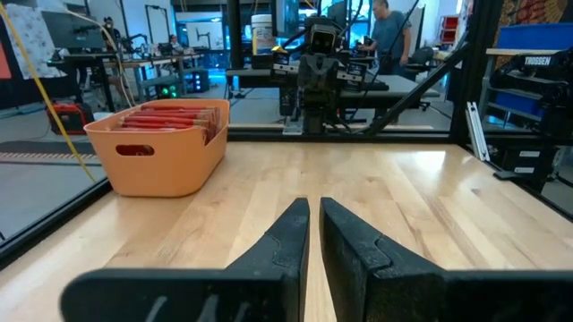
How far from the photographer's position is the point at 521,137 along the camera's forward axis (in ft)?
2.32

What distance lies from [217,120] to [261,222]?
246 millimetres

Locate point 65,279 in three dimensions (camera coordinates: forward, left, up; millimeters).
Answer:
(315, 245, -127)

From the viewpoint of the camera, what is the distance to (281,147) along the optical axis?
2.363 feet

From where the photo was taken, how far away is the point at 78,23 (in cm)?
365.3

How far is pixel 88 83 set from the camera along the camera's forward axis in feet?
14.04

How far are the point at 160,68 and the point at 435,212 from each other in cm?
521.5

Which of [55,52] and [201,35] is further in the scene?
[201,35]

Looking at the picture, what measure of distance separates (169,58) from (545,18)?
5036 millimetres

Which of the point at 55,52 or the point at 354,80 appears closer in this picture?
the point at 354,80

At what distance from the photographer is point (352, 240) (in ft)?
0.23

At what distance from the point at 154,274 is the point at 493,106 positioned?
4137 mm

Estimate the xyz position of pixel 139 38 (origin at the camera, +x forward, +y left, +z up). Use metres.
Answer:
(4.508, 2.346, 1.976)

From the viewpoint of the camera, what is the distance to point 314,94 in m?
0.71

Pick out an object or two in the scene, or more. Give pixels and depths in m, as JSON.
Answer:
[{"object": "dark housing", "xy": [539, 64], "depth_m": 0.696}, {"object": "table", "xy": [386, 179], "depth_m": 0.541}]

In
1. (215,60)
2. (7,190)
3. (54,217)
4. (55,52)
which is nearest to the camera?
(54,217)

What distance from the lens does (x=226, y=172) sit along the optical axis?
22.92 inches

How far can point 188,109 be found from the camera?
571mm
